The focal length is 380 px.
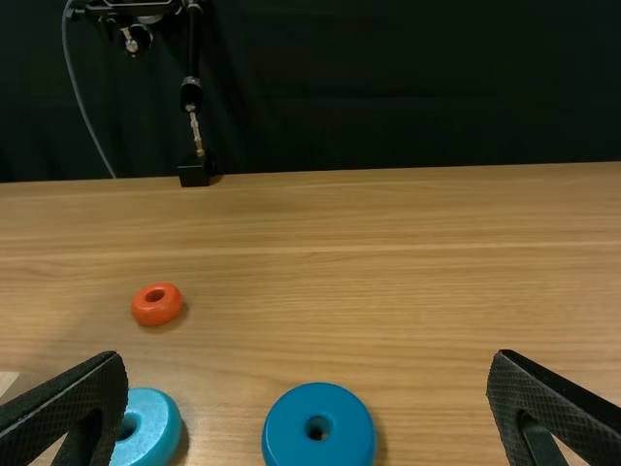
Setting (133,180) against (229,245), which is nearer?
(229,245)

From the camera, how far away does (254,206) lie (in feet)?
1.705

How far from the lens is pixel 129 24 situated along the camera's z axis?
476 millimetres

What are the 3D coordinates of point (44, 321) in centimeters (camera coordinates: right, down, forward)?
(-24.1, 8.1, 34.6)

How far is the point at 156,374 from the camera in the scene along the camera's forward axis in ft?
0.942

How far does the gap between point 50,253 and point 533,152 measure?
2.499 feet

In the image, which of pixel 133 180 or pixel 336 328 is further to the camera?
pixel 133 180

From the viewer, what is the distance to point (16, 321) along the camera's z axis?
0.349m

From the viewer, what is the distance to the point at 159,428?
0.225 metres

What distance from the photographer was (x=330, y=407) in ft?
0.758

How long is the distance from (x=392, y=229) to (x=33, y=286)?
39.8cm

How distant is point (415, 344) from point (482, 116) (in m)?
0.502

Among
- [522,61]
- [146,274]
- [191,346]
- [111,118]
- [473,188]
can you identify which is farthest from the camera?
[111,118]

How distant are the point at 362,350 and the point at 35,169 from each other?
0.802 metres

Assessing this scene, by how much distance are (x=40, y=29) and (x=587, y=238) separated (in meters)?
0.865

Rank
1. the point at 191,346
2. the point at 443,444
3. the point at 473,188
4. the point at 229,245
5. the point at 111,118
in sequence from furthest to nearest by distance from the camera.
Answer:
the point at 111,118, the point at 473,188, the point at 229,245, the point at 191,346, the point at 443,444

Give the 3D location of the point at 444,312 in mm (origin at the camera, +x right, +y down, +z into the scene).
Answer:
(121, 67, 324)

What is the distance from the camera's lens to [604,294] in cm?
32.8

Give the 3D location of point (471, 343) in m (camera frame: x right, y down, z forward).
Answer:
(0.130, 0.085, 0.293)

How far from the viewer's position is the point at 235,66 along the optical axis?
650mm

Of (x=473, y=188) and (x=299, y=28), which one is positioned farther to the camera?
(x=299, y=28)

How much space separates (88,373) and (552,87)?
74.3 cm

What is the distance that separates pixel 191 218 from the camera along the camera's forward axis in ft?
1.642
